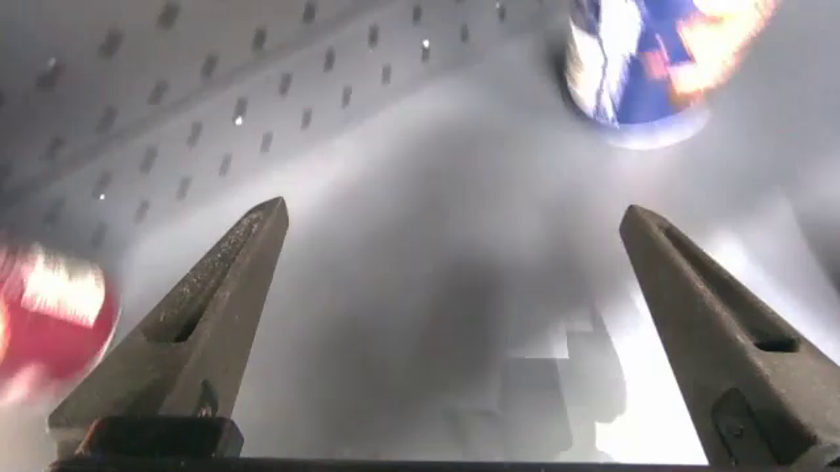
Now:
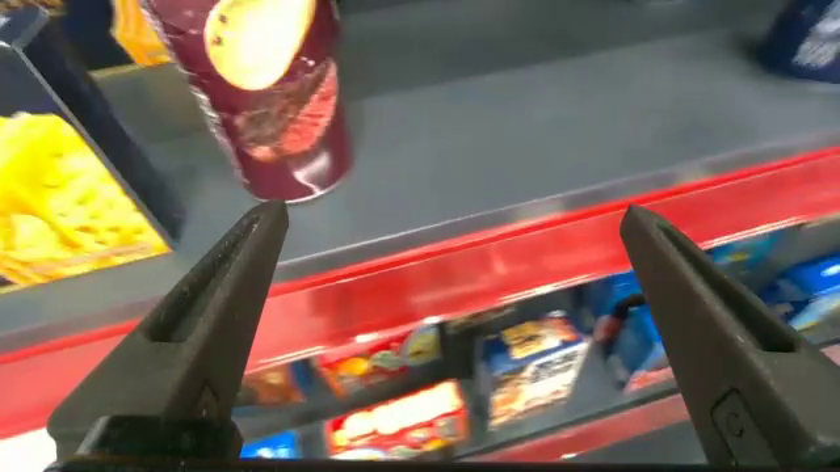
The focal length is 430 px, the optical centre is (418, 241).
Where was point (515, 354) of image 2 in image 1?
out of view
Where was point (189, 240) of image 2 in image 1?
out of view
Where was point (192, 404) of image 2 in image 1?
on the gripper
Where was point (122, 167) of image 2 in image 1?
out of view
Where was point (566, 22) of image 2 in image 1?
[488, 234]
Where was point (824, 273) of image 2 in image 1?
out of view
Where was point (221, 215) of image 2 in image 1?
out of view
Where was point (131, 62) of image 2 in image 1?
out of view
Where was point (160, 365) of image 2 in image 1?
on the gripper
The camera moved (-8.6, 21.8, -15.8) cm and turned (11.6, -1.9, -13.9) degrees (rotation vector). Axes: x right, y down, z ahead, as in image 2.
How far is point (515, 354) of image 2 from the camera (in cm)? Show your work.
In image 1: out of view, so can't triangulate
Depth by eye ≈ 41.2 cm
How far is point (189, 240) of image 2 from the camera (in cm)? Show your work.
In image 1: out of view, so can't triangulate
Depth by eye ≈ 20.6 cm
